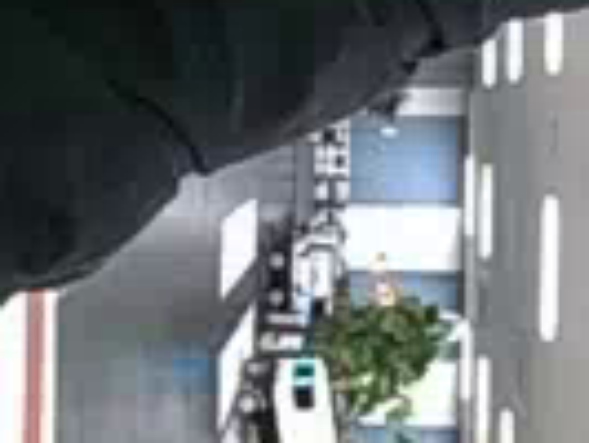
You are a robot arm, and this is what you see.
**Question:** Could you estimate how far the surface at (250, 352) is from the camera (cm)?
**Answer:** approximately 876.7 centimetres

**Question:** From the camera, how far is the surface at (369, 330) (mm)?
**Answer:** approximately 9899 millimetres

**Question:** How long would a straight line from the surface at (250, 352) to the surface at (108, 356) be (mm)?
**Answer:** approximately 4647 millimetres

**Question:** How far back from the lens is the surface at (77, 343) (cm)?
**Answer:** approximately 374.8 centimetres

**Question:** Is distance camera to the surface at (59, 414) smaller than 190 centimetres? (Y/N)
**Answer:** N

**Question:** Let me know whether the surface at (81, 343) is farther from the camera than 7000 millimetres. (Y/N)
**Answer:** N

